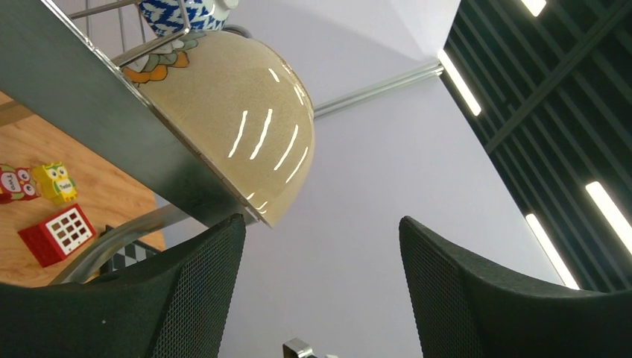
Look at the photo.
Width-wise, the small block toy @ (x=54, y=238) comes in at 6.2 centimetres.
Measured from the camera, the small block toy @ (x=54, y=238) is 47.2 centimetres away.
